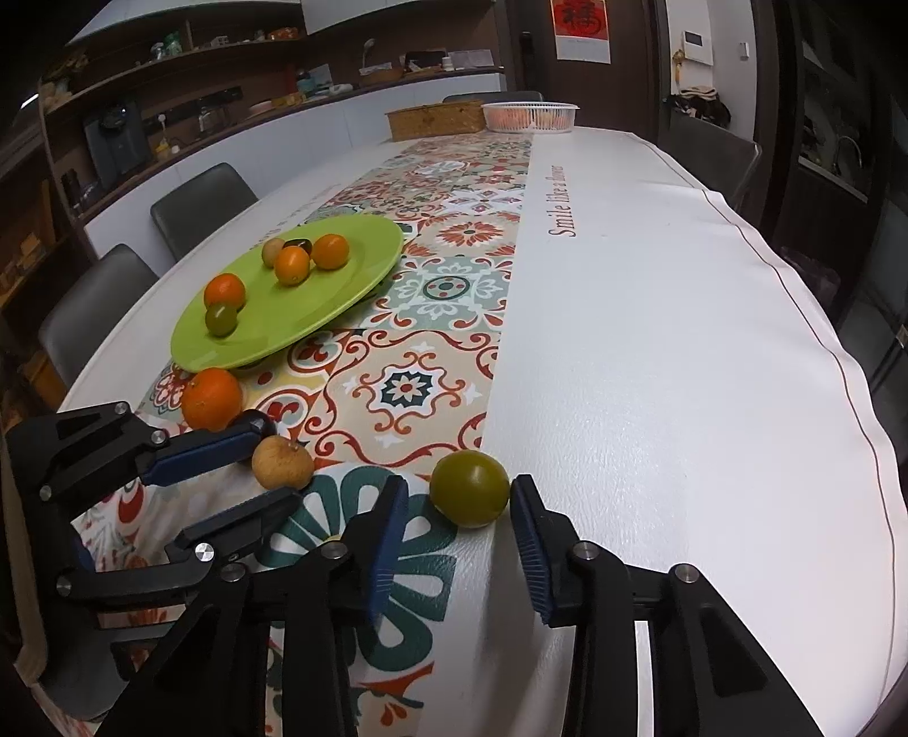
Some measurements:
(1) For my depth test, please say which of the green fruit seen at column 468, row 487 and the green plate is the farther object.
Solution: the green plate
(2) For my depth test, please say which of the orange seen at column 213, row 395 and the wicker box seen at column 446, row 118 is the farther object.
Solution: the wicker box
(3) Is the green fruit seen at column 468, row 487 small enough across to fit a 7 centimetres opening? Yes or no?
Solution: yes
